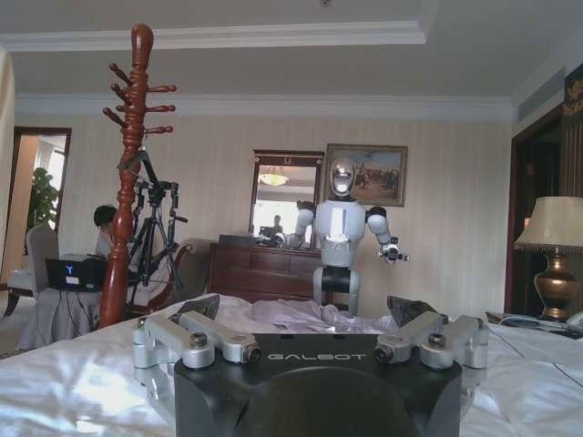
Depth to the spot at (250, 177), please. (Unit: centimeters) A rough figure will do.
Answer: 381 cm.
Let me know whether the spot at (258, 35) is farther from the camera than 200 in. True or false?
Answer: False.
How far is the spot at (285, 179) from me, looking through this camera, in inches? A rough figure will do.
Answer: 146 in.
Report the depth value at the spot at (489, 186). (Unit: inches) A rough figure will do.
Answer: 133 in.
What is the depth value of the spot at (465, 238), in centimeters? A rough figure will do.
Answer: 338 cm.
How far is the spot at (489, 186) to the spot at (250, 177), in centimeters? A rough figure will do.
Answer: 236 cm.
